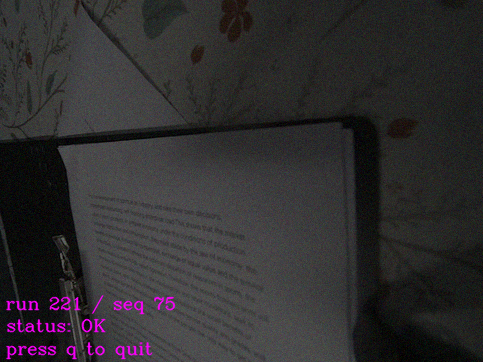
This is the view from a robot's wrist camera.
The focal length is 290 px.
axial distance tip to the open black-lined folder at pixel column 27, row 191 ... 208 mm
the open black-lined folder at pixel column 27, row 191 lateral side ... Left
